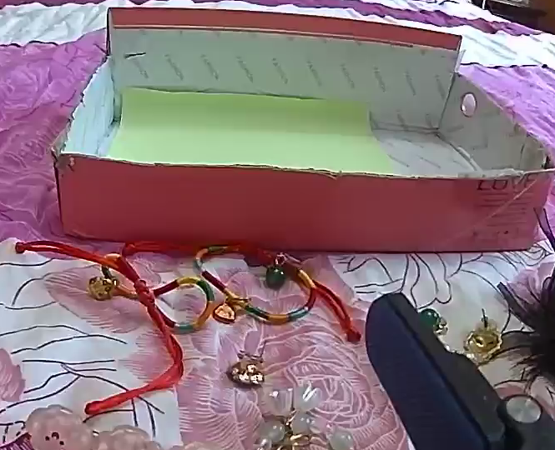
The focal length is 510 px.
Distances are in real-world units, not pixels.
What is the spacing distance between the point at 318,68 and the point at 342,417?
0.267 meters

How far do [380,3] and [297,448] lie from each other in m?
1.088

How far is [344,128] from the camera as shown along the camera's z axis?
1.298ft

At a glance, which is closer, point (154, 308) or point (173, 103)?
point (154, 308)

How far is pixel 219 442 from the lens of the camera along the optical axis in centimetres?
16.2

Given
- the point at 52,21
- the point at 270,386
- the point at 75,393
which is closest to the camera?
the point at 75,393

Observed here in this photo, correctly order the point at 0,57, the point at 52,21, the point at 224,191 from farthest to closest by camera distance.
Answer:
1. the point at 52,21
2. the point at 0,57
3. the point at 224,191

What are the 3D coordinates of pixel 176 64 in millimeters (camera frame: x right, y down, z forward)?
(-71, -116, 351)

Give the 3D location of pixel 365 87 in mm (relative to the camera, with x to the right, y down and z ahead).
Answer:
(71, -104, 385)

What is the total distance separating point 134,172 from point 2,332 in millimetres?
90

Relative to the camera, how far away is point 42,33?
1.830 ft

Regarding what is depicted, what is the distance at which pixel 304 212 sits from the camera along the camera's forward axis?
0.243 meters

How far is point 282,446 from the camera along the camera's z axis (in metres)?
0.166

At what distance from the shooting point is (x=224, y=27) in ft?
1.117

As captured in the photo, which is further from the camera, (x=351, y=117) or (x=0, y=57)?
(x=0, y=57)

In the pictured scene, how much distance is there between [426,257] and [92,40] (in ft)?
1.323

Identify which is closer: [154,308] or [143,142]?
[154,308]

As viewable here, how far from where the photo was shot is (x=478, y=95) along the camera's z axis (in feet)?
1.187

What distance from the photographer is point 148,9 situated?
0.322 meters

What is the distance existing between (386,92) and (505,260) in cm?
17.6

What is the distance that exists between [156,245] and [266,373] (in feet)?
0.283

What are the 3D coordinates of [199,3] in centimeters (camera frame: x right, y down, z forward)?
(-12.3, -37.6, 80.8)

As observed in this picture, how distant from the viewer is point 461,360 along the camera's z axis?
0.086 metres
